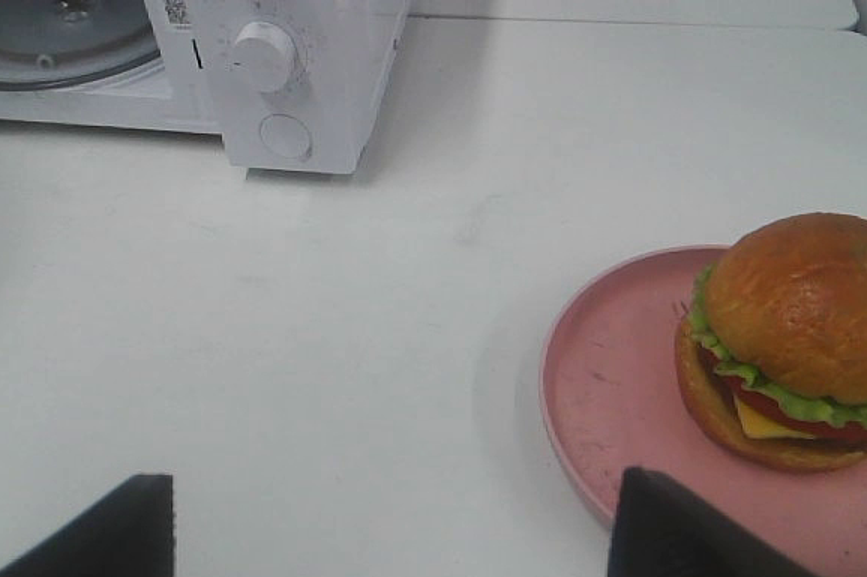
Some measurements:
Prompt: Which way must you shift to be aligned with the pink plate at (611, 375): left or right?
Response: Right

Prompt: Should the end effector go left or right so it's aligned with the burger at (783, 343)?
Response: Right

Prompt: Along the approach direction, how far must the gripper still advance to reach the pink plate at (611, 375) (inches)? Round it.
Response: 11 inches

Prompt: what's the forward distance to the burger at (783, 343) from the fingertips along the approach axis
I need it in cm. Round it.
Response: 19 centimeters

